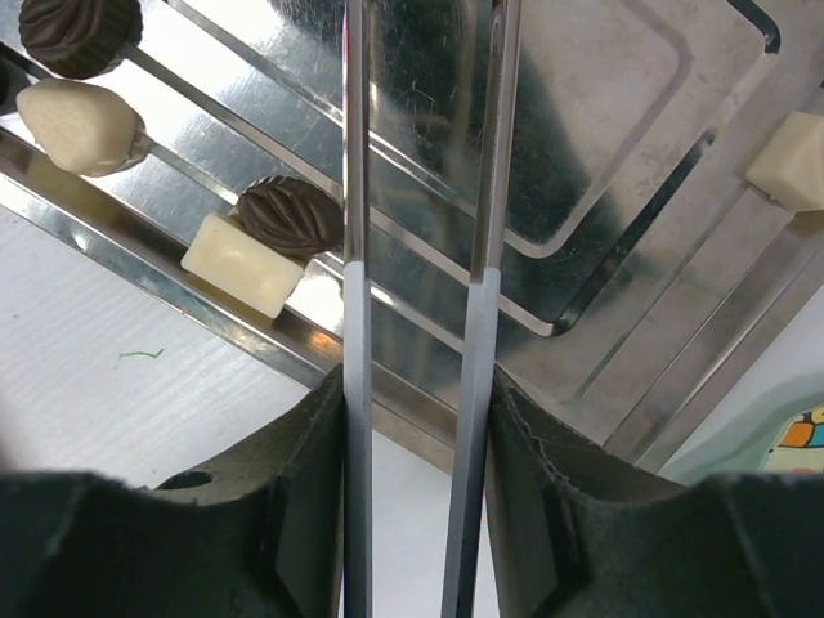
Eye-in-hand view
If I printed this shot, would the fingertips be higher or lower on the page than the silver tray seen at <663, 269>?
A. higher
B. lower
B.
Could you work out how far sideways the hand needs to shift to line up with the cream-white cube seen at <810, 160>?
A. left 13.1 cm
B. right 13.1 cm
B.
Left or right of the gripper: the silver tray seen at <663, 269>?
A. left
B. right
B.
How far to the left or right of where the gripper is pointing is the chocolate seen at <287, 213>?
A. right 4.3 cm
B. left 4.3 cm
B.
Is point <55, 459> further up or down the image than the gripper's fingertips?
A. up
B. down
B.
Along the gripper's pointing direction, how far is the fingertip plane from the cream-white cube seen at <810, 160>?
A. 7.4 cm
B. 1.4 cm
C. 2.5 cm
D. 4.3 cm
A.
